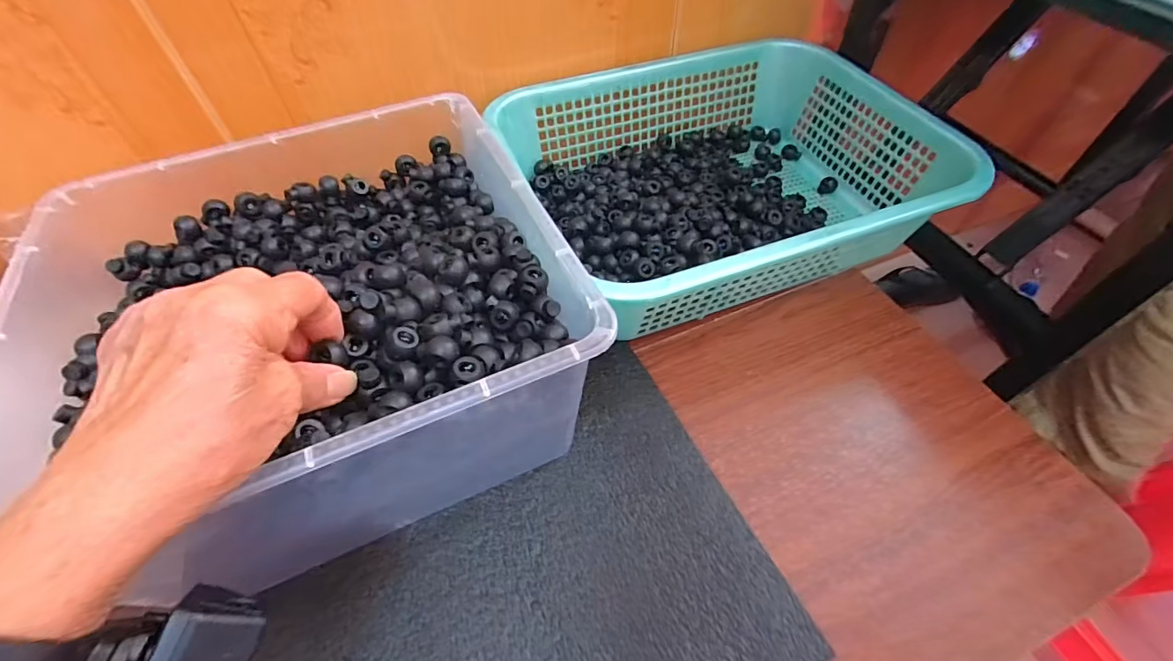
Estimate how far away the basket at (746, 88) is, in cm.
47.4
